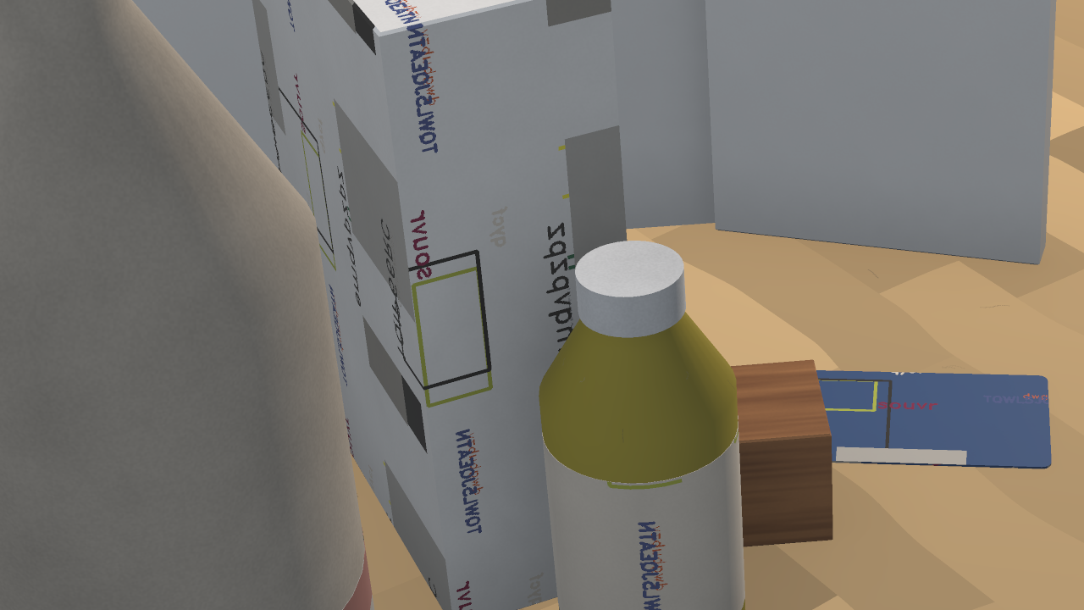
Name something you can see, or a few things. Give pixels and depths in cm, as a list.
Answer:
- card (937,418): 78.0 cm

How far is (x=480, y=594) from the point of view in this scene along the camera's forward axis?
703mm

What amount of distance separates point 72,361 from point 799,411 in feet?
1.148

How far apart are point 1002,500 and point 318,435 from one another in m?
0.349

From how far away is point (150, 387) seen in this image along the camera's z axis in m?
0.416

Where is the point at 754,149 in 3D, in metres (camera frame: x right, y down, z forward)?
(0.081, -0.059, 0.871)

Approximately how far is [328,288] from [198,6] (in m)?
0.160

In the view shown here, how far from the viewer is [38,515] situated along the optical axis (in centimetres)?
42.9

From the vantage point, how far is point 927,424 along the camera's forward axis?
0.778m

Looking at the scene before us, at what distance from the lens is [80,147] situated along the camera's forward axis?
1.345ft

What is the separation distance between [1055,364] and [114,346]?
468 millimetres

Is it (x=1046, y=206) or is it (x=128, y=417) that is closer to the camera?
(x=128, y=417)

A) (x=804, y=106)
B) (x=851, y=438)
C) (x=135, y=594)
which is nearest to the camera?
(x=135, y=594)

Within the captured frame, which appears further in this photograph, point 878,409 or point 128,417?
point 878,409

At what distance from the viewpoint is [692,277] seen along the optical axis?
2.862 ft

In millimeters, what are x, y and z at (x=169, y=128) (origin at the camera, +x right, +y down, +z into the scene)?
(-68, -32, 419)

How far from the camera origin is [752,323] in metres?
0.842

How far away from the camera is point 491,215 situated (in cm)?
63.9
